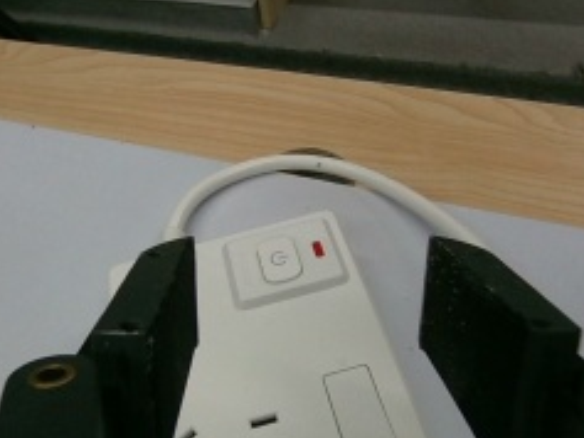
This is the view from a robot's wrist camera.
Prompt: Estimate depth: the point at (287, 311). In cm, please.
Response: 16.9 cm

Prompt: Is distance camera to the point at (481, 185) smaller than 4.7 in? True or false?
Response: False

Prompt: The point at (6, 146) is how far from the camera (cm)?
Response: 27.5 cm

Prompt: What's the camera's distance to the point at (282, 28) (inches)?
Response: 58.5 in

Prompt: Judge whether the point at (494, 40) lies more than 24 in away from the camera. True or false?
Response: True

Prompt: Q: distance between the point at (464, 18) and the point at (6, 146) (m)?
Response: 1.391 m

